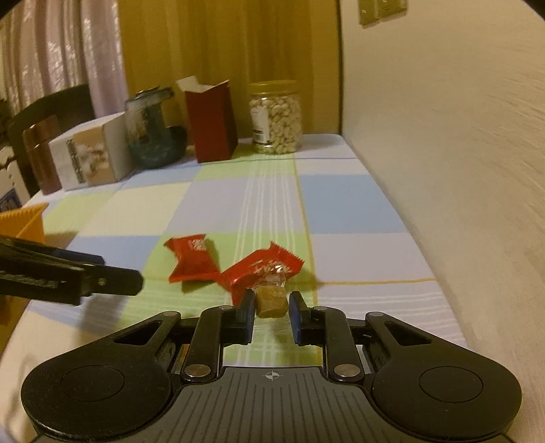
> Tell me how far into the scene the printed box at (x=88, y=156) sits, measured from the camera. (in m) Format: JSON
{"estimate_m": 0.417}
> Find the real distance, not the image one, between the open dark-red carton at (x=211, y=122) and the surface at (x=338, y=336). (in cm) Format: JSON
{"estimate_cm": 43.4}
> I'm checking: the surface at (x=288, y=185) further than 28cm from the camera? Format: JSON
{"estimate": true}
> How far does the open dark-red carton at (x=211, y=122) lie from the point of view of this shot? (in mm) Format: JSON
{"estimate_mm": 417}
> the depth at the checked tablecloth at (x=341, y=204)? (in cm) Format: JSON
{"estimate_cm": 31.2}
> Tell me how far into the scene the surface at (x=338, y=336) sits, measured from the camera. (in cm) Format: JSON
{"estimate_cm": 7.3}
